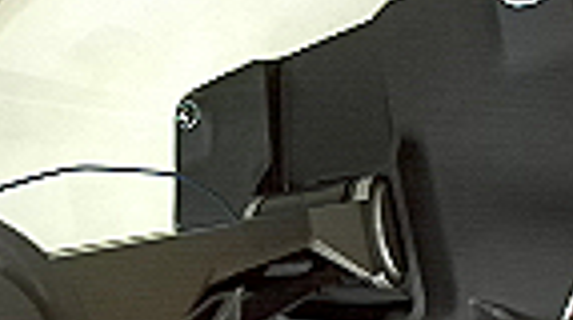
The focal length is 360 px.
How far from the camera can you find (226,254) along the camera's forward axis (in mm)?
214

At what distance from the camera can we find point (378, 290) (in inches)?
17.30

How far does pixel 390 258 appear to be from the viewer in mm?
365

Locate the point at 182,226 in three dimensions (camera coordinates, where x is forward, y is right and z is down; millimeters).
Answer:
(648, -183, 116)

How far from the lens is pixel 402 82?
1.437ft

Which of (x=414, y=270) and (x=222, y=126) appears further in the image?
(x=222, y=126)

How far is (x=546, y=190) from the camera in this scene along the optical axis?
0.35m

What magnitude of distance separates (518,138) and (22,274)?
41.8cm

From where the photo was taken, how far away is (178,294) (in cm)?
17.9

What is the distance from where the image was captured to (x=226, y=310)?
0.16 metres

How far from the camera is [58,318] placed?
13.9cm

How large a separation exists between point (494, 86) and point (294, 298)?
0.31 meters

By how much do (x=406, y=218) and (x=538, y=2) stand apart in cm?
27.0

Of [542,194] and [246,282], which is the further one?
[542,194]

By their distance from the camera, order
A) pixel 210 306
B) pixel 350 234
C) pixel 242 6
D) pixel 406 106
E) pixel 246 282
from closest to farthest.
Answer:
pixel 210 306 → pixel 246 282 → pixel 350 234 → pixel 406 106 → pixel 242 6

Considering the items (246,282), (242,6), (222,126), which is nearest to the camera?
(246,282)

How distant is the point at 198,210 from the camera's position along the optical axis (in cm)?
63.8

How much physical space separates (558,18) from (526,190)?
0.18 metres

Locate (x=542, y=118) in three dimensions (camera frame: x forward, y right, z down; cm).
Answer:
(36.1, 26.3, -4.3)

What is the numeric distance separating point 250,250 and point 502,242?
278 millimetres

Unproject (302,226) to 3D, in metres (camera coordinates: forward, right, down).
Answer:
(0.304, 0.014, 0.055)

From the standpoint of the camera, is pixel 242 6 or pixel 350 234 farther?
pixel 242 6

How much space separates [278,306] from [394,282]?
0.15 metres
